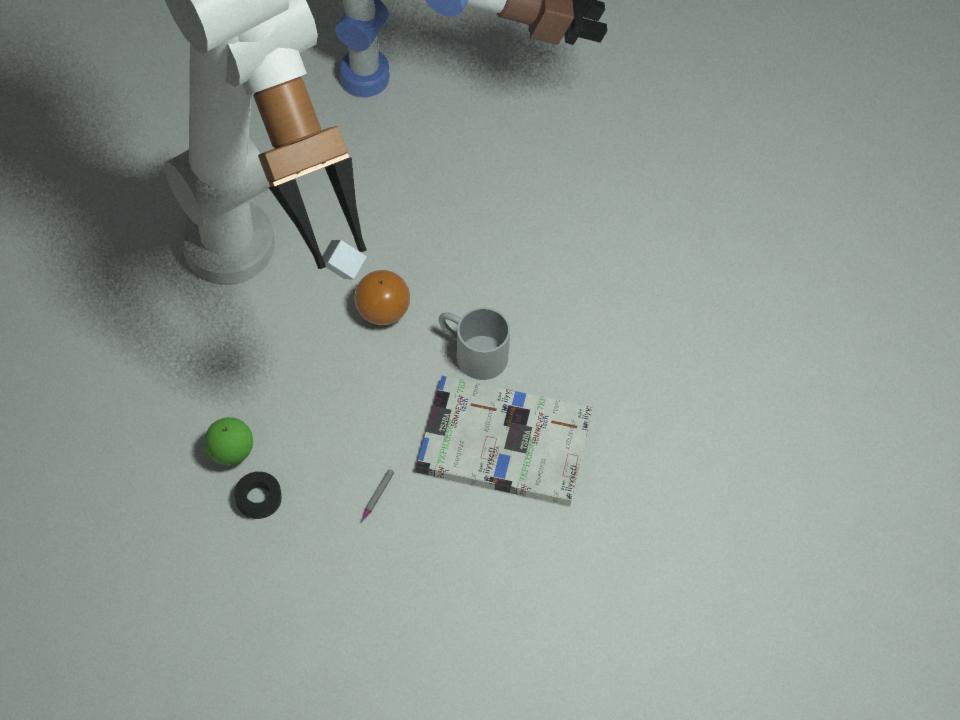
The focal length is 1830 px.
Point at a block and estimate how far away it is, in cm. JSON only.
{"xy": [343, 259], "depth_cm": 220.7}
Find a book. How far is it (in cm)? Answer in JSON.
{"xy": [504, 440], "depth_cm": 249.0}
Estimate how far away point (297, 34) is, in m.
2.15
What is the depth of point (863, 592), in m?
2.41
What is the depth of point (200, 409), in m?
2.52
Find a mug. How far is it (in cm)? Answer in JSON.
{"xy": [480, 341], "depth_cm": 258.7}
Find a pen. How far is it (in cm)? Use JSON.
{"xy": [378, 493], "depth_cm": 245.4}
